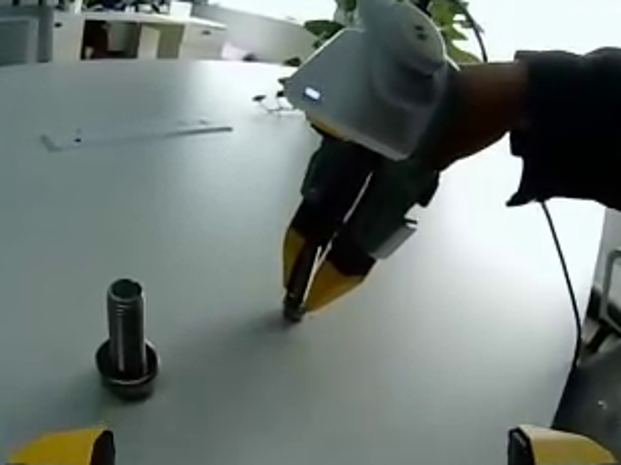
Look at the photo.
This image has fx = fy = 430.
Estimate how far from the lens the bolt at <126, 332> is. [centimetres]
19.0 cm.
Estimate how far from the lens the surface at <437, 377> is. [centimetres]
29.1 cm.
Estimate how far from the lens the surface at <373, 257> is. [centimetres]
26.0 cm.
